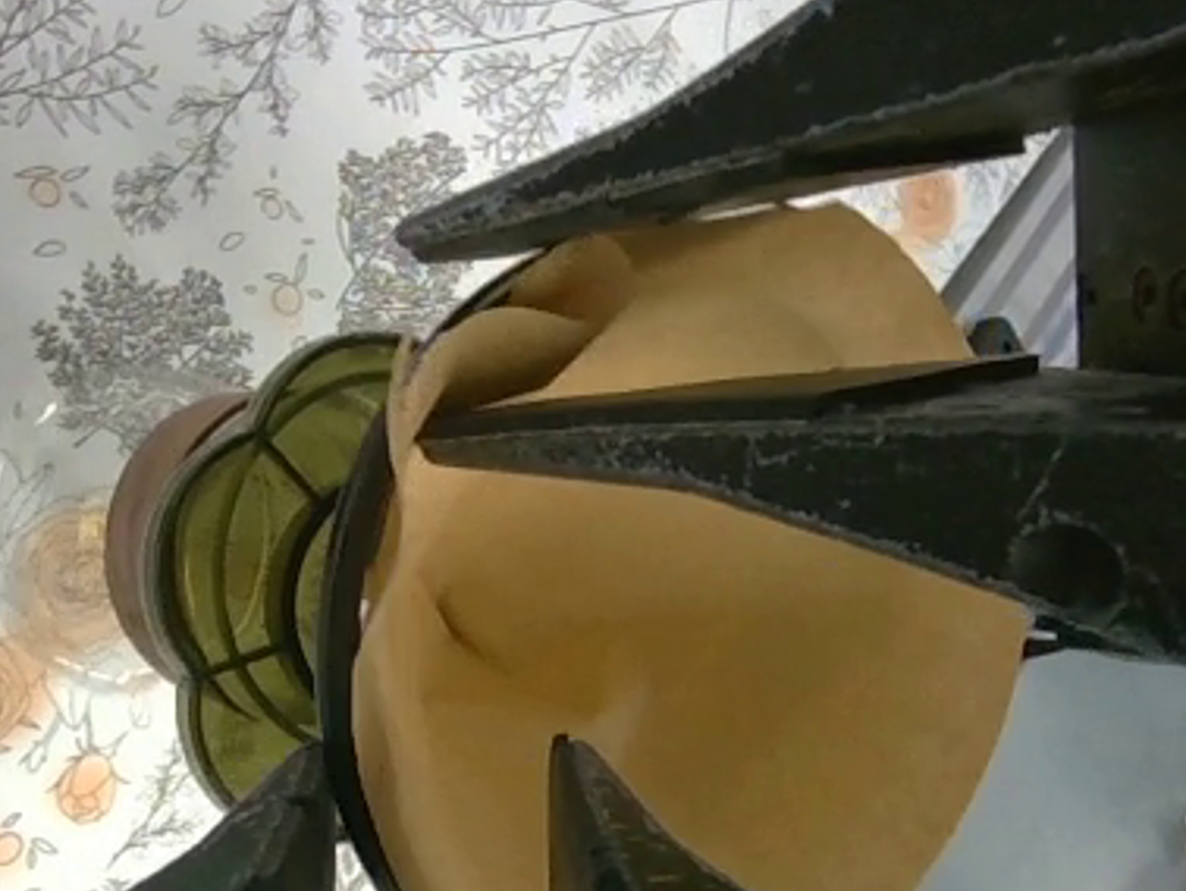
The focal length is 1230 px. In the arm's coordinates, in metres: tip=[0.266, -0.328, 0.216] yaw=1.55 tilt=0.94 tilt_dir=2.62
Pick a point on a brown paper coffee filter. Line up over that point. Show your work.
Brown paper coffee filter: pixel (795, 691)
Spot straight below the gripper: (438, 777)
Error right in the picture ≈ 0.051 m
Error up in the picture ≈ 0.007 m
Picture right, in the arm's axes = (cos(yaw), sin(yaw)) = (cos(1.55), sin(1.55)) = (0.021, 1.000)
Picture up, in the arm's axes = (-sin(yaw), cos(yaw)) = (-1.000, 0.021)
Move = error right × picture right + error up × picture up = 0.051 × (0.021, 1.000) + 0.007 × (-1.000, 0.021) = (-0.006, 0.051) m
Goal = tip + move = (0.266, -0.328) + (-0.006, 0.051) = (0.260, -0.277) m
Length of the move = √((-0.006)² + 0.051²) = 0.051 m
Lined up already (within 0.02 m)? 0.051 ≥ 0.02, so no
